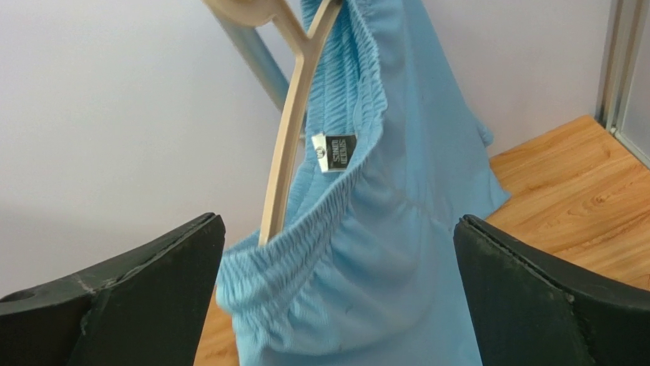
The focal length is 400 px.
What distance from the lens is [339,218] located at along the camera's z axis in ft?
0.909

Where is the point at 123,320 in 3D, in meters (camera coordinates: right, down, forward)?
(-0.044, 0.030, 0.088)

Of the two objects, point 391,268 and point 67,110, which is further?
point 67,110

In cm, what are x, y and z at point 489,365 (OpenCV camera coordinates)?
(4.7, 5.2, 11.4)

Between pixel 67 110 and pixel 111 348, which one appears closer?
pixel 111 348

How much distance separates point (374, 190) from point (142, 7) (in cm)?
30.8

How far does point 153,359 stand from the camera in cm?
10.2

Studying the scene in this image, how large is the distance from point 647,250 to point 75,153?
761mm

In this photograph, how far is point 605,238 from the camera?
1.805 feet

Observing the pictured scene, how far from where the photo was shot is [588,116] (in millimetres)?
668

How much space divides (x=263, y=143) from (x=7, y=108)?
0.296m

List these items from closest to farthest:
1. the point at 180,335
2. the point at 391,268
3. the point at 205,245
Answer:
the point at 180,335 < the point at 205,245 < the point at 391,268

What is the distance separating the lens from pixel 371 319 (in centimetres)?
30.3

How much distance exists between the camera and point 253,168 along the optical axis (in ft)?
1.970

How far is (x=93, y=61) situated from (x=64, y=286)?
439 millimetres

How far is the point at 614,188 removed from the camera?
58.5cm

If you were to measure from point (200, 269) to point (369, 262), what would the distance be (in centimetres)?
18.9

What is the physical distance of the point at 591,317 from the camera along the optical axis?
0.067 metres

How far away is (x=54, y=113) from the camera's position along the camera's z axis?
0.476 meters

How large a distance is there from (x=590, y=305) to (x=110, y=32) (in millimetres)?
483

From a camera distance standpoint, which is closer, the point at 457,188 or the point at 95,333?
the point at 95,333

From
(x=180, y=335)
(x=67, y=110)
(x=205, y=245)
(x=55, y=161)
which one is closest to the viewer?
(x=180, y=335)

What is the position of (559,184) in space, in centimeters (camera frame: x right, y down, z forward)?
(37.1, 0.2, 62.2)
